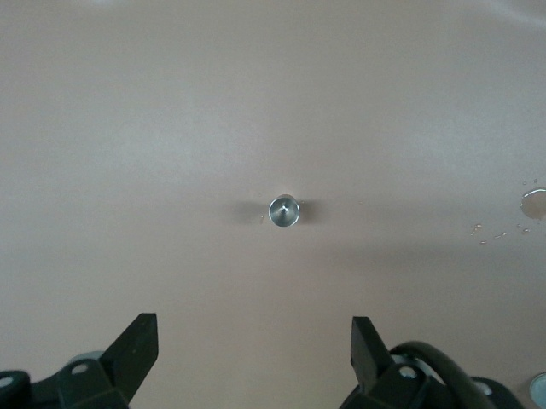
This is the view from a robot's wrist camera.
> Set the gripper width for the jigger at (283, 211): how wide is it?
1) 7.8 centimeters 2) 5.1 centimeters
2)
